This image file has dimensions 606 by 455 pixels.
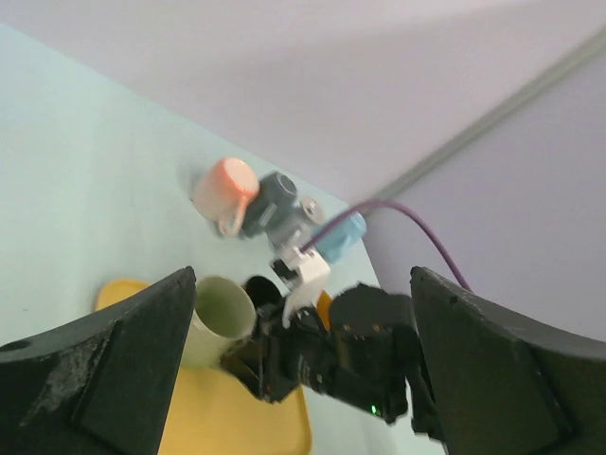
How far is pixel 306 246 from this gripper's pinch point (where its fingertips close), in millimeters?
227

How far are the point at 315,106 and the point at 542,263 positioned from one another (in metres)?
0.61

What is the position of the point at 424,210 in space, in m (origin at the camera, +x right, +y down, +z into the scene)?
(0.335, -0.055, 1.042)

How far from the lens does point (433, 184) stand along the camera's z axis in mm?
1045

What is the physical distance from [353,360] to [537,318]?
689mm

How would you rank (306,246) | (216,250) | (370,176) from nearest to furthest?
(306,246) → (216,250) → (370,176)

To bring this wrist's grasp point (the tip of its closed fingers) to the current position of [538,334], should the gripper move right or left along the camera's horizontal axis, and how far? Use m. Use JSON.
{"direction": "right", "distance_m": 0.053}

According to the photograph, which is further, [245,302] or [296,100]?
[296,100]

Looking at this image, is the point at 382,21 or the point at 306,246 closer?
the point at 306,246

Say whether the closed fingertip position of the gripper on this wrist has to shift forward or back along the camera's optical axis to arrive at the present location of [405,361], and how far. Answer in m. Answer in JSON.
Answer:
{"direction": "forward", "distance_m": 0.146}

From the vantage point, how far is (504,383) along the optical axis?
79mm

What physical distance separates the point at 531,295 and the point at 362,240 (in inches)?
17.27

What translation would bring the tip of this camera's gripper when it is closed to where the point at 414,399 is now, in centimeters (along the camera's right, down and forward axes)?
(9.0, 12.0, 15.0)

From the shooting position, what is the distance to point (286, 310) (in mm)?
359

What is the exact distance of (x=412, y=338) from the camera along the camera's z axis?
28.5cm

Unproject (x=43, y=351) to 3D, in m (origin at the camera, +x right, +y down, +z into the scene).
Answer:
(-0.051, 0.023, 0.071)

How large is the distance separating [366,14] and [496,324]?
71.7cm

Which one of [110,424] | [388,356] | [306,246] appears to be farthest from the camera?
[306,246]

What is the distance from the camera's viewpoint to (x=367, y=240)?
1.15 meters

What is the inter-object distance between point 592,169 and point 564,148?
0.254 ft

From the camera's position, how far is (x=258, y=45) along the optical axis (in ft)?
2.19

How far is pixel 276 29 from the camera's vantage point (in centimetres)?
65.1

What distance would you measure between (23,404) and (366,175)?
3.406 feet

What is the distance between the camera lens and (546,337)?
0.08m

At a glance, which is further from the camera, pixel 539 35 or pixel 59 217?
pixel 539 35

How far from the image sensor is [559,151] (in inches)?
33.53

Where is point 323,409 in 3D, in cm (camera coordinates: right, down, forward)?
(2.8, 28.5, 58.8)
